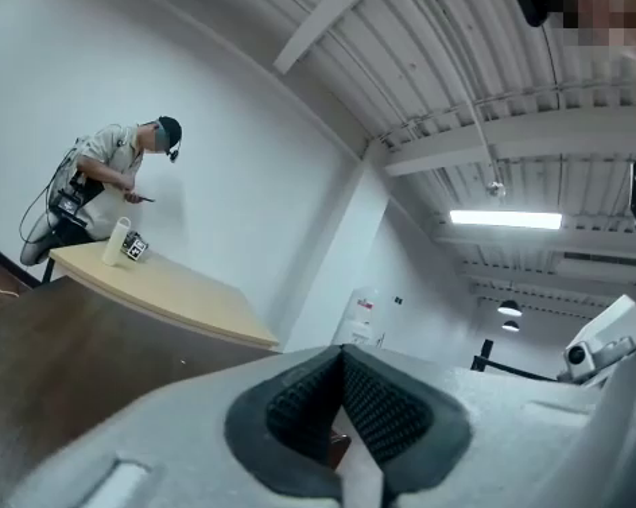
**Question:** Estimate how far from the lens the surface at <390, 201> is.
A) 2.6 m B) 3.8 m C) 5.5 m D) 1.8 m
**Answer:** A

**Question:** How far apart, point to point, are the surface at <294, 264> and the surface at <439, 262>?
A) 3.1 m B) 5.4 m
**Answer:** A

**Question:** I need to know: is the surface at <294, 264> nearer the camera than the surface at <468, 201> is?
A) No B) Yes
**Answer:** B

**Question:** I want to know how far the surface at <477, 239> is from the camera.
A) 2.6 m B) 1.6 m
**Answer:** A

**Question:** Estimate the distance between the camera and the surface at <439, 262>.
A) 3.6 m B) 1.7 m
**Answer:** A

